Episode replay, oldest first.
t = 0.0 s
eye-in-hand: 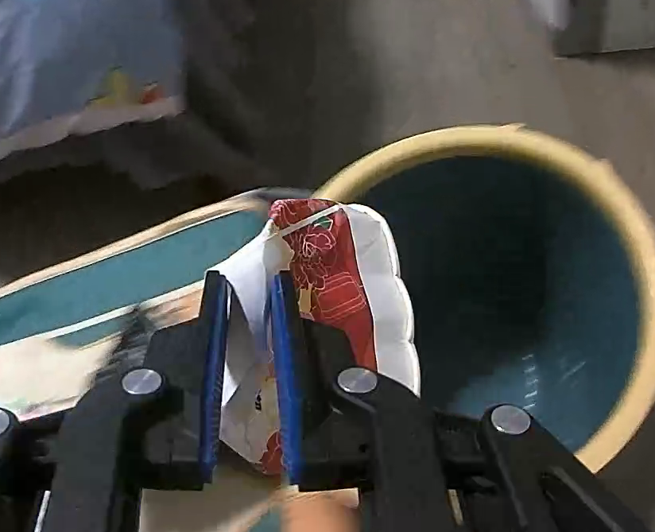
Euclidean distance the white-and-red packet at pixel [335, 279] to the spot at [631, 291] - 24.5 cm
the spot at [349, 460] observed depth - 7.4 cm
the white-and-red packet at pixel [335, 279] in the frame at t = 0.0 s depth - 14.5 cm
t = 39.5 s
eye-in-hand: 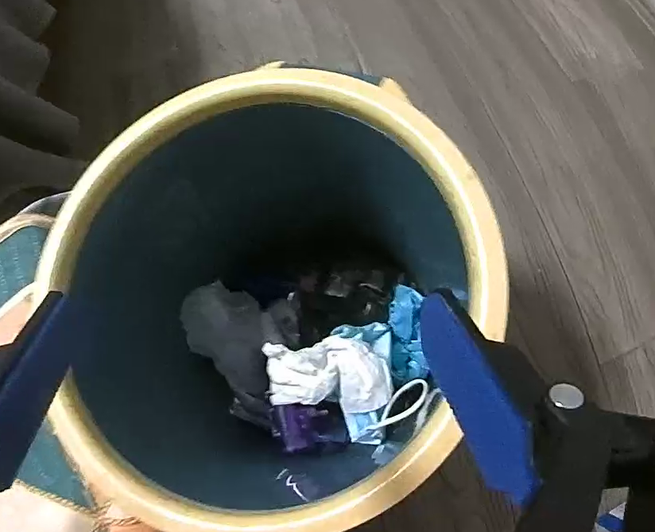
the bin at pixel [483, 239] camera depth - 22.0 cm
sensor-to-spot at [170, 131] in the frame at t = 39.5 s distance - 28.6 cm
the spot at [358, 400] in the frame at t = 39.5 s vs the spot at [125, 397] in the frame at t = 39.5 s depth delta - 5.0 cm
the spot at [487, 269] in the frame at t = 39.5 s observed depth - 21.5 cm
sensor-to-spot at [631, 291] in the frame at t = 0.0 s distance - 28.2 cm
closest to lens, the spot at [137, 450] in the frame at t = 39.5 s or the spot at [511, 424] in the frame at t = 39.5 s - the spot at [511, 424] in the frame at t = 39.5 s
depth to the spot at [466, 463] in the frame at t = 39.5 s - 42.9 cm
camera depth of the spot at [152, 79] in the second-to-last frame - 37.9 cm
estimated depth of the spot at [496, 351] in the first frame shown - 50.0 cm
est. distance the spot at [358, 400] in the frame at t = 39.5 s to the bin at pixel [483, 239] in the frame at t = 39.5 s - 16.6 cm
